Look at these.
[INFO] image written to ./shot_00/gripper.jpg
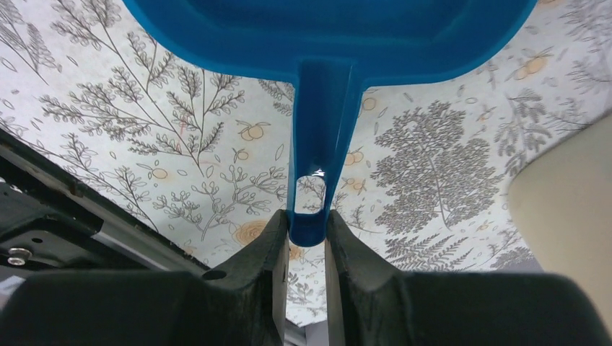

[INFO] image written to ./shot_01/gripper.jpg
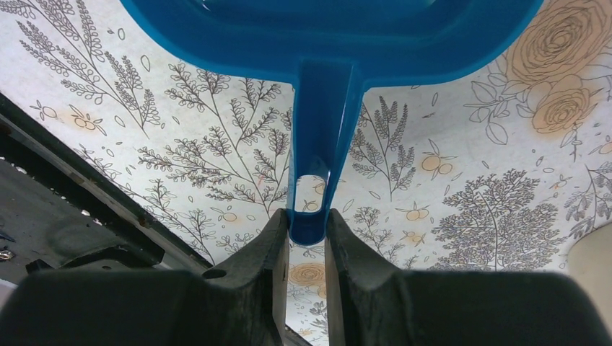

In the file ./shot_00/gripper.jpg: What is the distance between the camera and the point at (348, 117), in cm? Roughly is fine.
10 cm

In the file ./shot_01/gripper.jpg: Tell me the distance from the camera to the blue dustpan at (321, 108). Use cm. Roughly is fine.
10 cm

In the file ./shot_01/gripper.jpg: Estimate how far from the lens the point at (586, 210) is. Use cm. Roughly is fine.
22 cm

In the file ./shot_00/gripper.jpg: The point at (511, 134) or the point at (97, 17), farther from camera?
The point at (511, 134)

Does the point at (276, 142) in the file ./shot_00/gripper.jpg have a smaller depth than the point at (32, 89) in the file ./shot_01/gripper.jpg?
Nope

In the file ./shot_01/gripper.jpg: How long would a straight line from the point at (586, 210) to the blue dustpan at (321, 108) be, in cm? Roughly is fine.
23 cm

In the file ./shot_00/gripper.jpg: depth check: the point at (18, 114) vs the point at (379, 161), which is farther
The point at (379, 161)

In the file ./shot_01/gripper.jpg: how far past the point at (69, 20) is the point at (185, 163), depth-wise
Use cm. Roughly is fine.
5 cm

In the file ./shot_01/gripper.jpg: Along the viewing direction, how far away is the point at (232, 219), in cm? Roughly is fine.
21 cm

